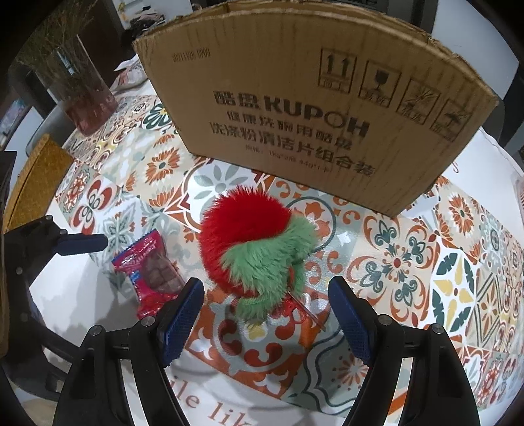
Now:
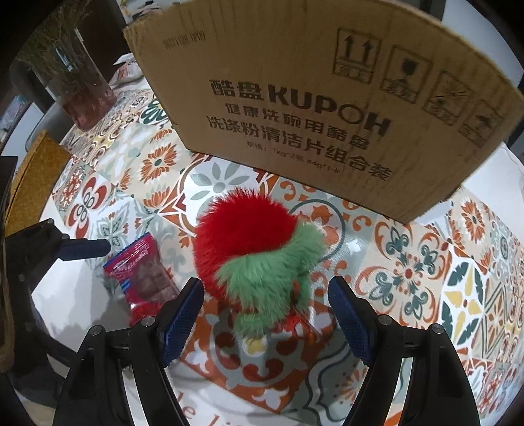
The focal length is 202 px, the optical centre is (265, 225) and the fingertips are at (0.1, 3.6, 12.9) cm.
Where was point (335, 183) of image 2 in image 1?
[325, 181]
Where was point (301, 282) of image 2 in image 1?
[296, 270]
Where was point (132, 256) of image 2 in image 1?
[140, 251]
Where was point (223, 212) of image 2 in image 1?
[226, 206]
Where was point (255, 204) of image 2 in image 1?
[254, 199]
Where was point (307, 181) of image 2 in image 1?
[300, 180]
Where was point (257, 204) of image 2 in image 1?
[256, 199]
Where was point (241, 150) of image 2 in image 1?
[240, 153]
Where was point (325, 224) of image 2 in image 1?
[318, 219]
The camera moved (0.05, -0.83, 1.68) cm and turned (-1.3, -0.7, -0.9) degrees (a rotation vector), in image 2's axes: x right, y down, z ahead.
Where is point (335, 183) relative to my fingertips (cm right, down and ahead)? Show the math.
Match in image 1: (325, 181)
Lens distortion: small
Corrected for the turn = (325, 181) rotated by (1.3, 0.7, 0.9) degrees = (329, 177)
Shift in x = 329 − 335 = -6 px, too small to triangulate
Depth ≈ 14.7 cm
Right of the camera ≈ 5.4 cm
Down from the camera ≈ -3.3 cm
From the fingertips = (right, down, depth) − fingertips = (5.4, -3.3, 14.7) − (0.1, 3.6, 12.9) = (5.3, -6.9, 1.8) cm
Between the fingers? no
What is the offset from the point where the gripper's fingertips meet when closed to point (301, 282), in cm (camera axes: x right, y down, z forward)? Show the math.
Match in image 1: (296, 270)
Lens distortion: too large to triangulate
Depth ≈ 13.1 cm
Right of the camera ≈ 2.4 cm
Down from the camera ≈ 3.9 cm
From the fingertips = (right, down, depth) − fingertips = (2.4, 3.9, 13.1) − (0.1, 3.6, 12.9) = (2.3, 0.3, 0.2) cm
Between the fingers? maybe
